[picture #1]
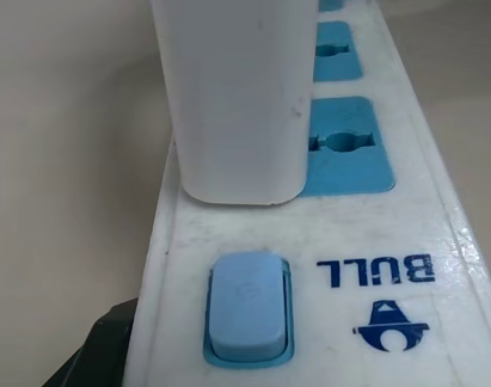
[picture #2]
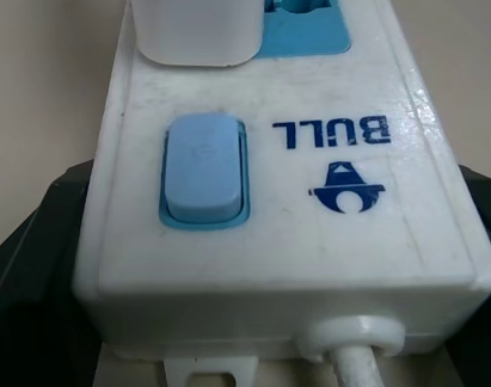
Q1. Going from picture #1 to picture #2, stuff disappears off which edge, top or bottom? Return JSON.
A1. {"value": "top"}

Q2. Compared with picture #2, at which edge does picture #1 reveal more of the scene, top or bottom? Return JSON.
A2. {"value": "top"}

